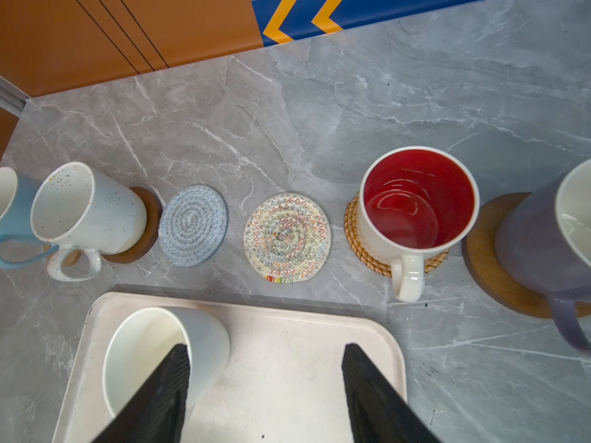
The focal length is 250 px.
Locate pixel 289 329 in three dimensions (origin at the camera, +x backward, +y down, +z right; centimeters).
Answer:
(-27.3, 10.9, -0.8)

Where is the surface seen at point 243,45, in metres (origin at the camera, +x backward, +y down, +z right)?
(-0.434, -0.298, -0.095)

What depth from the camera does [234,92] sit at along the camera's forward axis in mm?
393

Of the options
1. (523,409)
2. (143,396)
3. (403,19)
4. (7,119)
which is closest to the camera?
(143,396)

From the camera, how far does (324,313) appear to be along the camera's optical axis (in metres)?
0.28

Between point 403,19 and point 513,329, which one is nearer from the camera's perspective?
point 513,329

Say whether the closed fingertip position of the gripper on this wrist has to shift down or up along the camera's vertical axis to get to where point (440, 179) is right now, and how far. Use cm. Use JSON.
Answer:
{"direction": "up", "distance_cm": 8.3}

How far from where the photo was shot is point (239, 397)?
262 mm

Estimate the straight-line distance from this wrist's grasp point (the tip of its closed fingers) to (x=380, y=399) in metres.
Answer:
0.04

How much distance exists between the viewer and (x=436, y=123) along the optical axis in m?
0.32

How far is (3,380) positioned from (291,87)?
1.892 feet

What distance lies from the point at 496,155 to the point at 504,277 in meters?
0.13

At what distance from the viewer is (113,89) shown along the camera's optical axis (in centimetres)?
45.4

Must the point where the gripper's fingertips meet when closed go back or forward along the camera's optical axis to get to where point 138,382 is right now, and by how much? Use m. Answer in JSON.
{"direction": "forward", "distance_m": 0.116}

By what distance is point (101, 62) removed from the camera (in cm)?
45.8

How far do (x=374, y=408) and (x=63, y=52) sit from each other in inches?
27.59

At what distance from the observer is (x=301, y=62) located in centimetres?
38.5

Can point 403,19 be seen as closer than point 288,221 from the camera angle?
No

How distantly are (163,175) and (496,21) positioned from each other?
0.50 m

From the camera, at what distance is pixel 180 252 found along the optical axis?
1.046 feet

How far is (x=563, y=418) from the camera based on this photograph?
0.23m

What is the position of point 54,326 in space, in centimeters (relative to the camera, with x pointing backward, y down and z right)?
(-32.6, 14.1, -34.6)

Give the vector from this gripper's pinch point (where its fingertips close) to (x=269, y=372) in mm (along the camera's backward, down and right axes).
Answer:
(-169, 101, -18)

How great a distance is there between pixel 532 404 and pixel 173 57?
2.148ft

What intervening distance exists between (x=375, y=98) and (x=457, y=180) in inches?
6.98

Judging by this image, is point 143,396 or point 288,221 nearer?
point 143,396

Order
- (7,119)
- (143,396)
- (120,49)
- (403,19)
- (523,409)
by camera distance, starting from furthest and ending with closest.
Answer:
(7,119)
(120,49)
(403,19)
(523,409)
(143,396)
